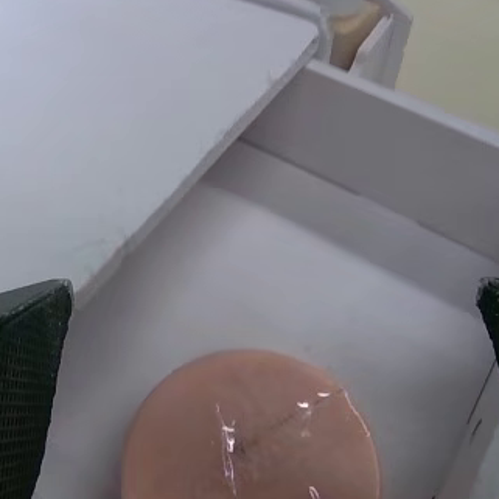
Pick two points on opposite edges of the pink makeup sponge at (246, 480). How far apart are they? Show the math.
Actual size ≈ 5.1 cm
Opposite edges: (122, 480), (380, 480)
Size in the image = 380 - 122 = 258 px
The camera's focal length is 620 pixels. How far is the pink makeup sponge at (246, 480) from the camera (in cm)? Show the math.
Depth = focal length · actual size / size in the image = 620 · 5.1 / 258 = 12.3 cm
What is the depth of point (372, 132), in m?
0.177
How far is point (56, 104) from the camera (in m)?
0.150
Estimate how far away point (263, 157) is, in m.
0.201
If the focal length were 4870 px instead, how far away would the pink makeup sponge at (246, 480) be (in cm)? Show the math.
Depth = focal length · actual size / size in the image = 4870 · 5.1 / 258 = 96.3 cm
